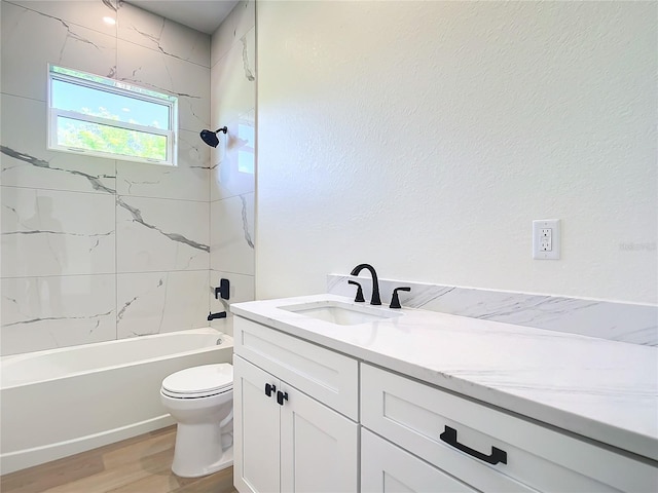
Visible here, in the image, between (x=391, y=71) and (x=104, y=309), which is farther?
(x=104, y=309)

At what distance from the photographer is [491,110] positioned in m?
1.16

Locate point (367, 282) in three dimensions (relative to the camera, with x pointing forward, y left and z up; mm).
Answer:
(1590, -179, -169)

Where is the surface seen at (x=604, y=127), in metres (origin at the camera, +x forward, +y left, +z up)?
(0.93, -0.74, 0.32)

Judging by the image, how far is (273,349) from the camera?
1235 mm

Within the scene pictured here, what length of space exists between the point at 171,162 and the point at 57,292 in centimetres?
127

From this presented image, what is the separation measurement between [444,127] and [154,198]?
2.37 m

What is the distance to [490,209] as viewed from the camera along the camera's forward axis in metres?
1.17

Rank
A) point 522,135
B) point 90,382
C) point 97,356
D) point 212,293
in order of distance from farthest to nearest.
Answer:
point 212,293 → point 97,356 → point 90,382 → point 522,135

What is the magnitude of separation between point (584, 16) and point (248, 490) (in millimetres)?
1981

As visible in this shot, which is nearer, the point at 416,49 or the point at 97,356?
the point at 416,49

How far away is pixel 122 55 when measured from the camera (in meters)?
2.63

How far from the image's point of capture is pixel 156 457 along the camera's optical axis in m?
1.92

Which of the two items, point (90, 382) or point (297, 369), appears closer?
point (297, 369)

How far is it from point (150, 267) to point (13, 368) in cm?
101

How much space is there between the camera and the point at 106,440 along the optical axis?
6.72 ft

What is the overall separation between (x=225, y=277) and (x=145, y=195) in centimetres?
91

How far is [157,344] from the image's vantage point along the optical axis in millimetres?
2723

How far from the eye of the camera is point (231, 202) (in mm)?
2727

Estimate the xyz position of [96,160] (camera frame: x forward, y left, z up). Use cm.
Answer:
(251, 171, 63)

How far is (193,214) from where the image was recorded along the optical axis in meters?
2.98

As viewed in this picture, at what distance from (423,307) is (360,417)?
584 millimetres

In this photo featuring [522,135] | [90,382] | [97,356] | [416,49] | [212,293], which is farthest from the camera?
[212,293]
